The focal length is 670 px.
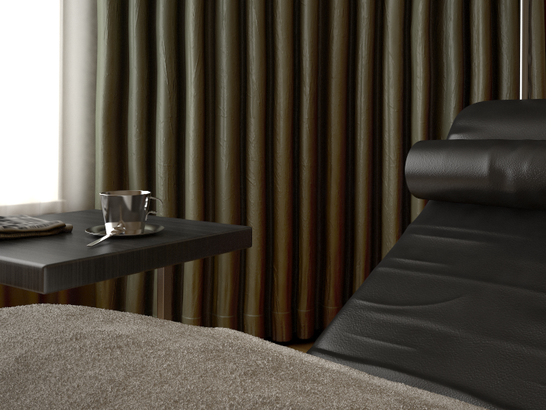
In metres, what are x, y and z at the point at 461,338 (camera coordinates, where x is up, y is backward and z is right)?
(-0.22, -1.12, 0.31)

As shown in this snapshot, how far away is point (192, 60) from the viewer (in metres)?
2.16

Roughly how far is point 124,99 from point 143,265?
1.20 m

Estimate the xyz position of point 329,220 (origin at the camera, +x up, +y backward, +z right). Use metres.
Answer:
(-0.05, -2.31, 0.20)

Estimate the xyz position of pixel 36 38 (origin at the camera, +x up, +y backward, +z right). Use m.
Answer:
(0.52, -2.11, -0.74)

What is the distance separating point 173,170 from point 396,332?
3.94 feet

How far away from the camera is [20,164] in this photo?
217cm

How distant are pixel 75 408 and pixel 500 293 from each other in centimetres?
82

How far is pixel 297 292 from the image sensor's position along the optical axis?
233 centimetres

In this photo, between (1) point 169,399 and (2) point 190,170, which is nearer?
(1) point 169,399

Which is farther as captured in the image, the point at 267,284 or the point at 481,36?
the point at 267,284

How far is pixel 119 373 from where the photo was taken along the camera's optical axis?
61 cm

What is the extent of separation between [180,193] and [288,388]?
5.63ft

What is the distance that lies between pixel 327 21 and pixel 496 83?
61cm

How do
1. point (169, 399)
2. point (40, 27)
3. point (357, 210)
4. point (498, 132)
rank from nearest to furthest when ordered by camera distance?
point (169, 399) < point (498, 132) < point (40, 27) < point (357, 210)

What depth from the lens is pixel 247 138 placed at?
221 cm

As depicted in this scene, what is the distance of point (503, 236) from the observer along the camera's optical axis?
129cm

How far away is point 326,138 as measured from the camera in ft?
7.52

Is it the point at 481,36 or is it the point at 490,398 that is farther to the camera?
the point at 481,36

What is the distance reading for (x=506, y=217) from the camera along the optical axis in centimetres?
134

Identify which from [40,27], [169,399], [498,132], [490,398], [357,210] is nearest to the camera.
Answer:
[169,399]

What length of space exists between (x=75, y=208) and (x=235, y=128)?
598 millimetres

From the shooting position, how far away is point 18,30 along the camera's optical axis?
2.11m
